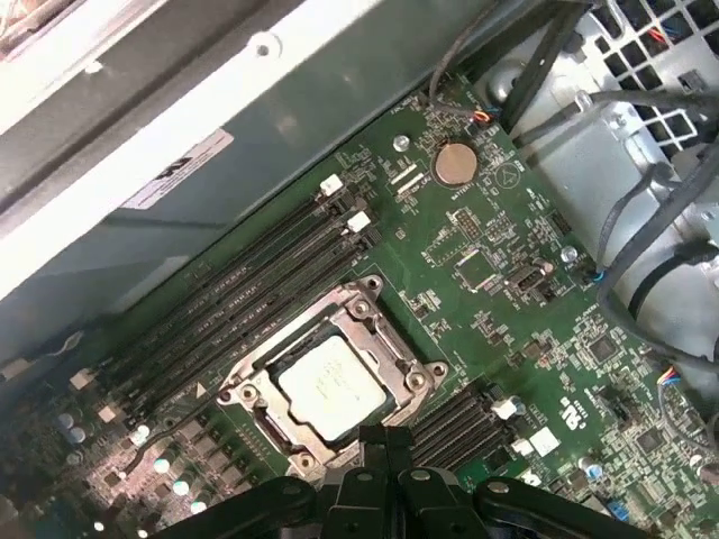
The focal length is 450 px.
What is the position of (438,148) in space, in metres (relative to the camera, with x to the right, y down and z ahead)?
(0.038, -0.060, 0.212)

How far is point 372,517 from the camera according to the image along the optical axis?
0.299 feet

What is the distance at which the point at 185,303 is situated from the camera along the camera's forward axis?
22.0cm

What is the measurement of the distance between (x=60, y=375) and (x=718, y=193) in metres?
0.295

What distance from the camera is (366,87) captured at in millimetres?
161

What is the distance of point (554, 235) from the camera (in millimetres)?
225

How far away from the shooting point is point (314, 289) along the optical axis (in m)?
0.221

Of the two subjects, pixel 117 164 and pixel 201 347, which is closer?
pixel 117 164

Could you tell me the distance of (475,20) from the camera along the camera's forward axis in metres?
0.171

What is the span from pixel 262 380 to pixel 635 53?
0.234 m

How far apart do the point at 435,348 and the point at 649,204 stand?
140 mm

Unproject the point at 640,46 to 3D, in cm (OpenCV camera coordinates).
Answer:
(12.7, -10.3, 19.8)

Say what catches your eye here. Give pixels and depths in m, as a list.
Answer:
- motherboard (528,336): 0.230 m
- cpu (331,385): 0.221 m

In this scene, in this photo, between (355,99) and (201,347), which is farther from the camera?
(201,347)

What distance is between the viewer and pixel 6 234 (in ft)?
0.228

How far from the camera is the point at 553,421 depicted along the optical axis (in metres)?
0.235

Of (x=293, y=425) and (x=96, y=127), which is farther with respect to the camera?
(x=293, y=425)

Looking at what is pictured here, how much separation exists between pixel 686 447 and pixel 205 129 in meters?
0.289
